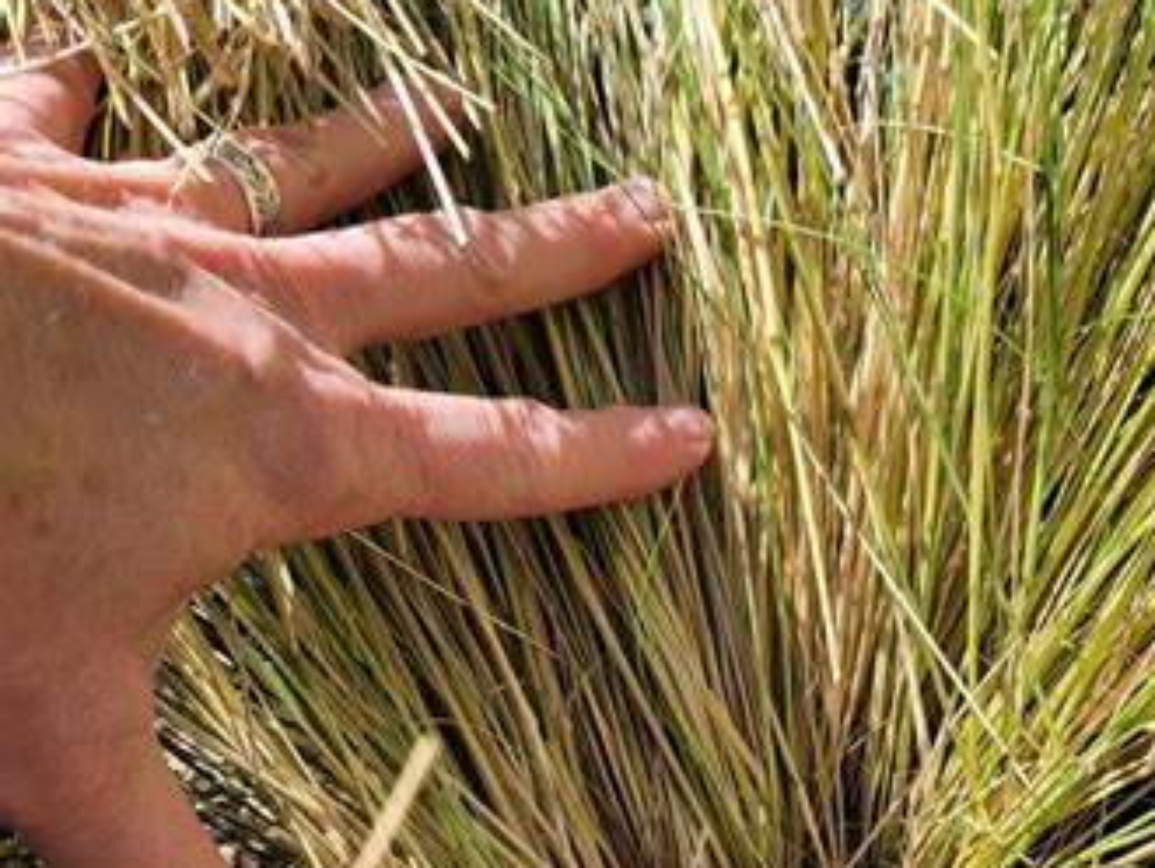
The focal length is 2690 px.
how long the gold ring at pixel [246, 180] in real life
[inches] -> 0.8 inches
